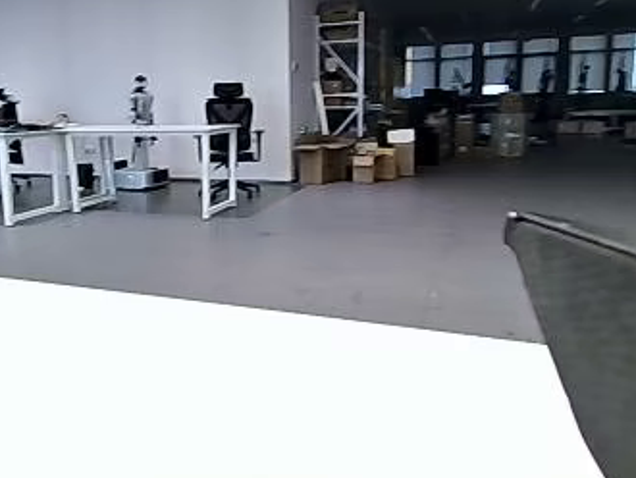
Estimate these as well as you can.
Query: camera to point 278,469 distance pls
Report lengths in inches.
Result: Roughly 13 in from the viewpoint.
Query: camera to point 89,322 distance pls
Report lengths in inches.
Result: Roughly 23 in from the viewpoint.
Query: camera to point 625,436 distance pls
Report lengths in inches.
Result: Roughly 3 in from the viewpoint.
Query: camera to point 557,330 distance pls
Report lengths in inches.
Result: Roughly 3 in from the viewpoint.
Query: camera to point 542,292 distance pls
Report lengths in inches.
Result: Roughly 3 in from the viewpoint.
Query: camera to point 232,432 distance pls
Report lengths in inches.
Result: Roughly 14 in from the viewpoint.
